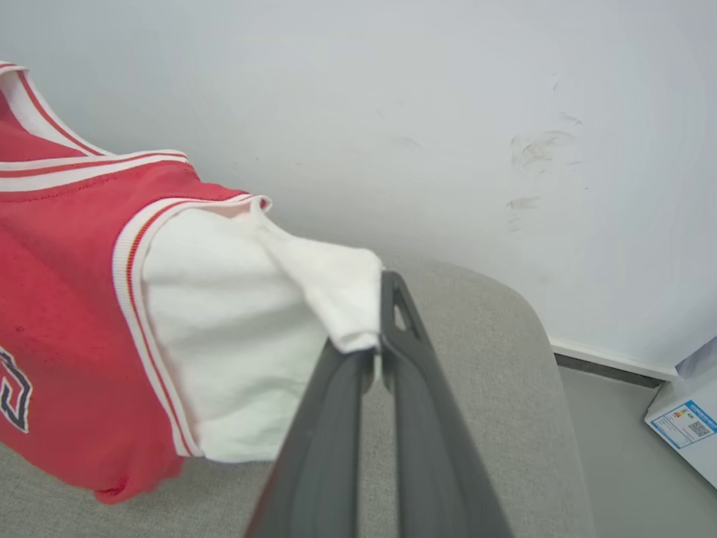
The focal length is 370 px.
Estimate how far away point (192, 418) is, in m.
0.15
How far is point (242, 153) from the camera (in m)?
0.60
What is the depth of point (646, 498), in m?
0.66
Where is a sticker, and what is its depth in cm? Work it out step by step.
Position in the image: (684, 425)
Opposite edges: (676, 407), (695, 442)
Apparent size = √((695 - 676)² + (442 - 407)²) = 40 px
Physical size ≈ 7.5 cm
Depth = focal length × physical size / apparent size = 370 × 7.5 / 40 = 69.4 cm
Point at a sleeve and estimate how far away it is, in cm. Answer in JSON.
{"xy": [226, 301], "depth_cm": 12.9}
